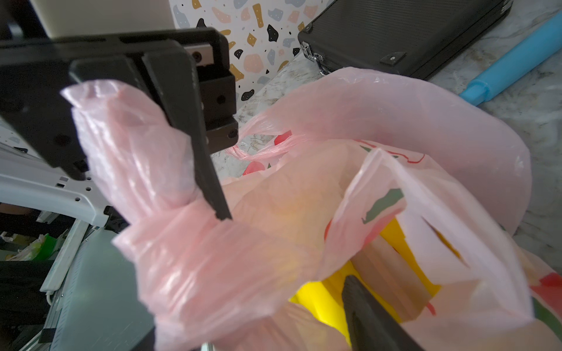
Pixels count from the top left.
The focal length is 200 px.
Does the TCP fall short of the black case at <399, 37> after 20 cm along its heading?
Yes.
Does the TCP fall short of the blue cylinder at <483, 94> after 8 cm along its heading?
Yes.
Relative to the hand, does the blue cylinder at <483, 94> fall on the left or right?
Right.
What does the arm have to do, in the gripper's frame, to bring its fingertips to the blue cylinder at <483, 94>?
25.3 cm right; 6.2 cm up; 19.8 cm forward.
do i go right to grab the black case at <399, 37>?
Yes.
